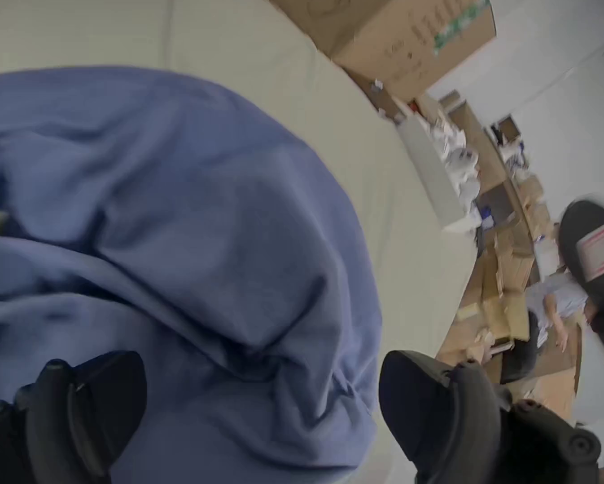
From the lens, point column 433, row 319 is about 14.2 inches away.
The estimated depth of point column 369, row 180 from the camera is 14.0 inches.
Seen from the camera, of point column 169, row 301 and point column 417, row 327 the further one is point column 417, row 327.
